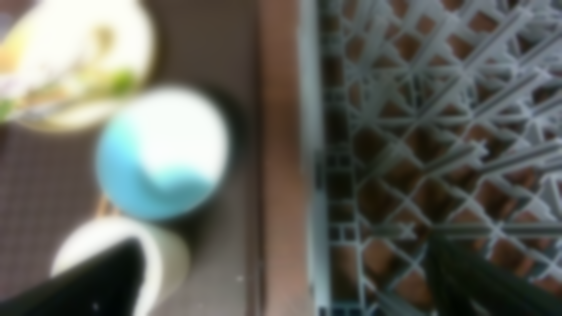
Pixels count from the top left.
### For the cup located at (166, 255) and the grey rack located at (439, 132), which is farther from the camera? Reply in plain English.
The grey rack is further.

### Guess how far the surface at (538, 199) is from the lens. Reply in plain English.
Around 24.0 cm.

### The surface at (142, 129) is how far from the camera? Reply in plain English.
The camera is 27.8 cm from the surface at (142, 129).

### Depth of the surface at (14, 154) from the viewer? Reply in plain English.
Estimated at 31.0 cm.

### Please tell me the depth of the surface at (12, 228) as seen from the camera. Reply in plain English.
Estimated at 28.8 cm.

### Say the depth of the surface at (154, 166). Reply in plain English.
About 29.0 cm from the camera.

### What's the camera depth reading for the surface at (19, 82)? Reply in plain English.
29.6 cm.

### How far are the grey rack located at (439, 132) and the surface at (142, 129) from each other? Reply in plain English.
Approximately 28.6 cm.

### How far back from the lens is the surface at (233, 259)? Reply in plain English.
Depth: 26.3 cm.

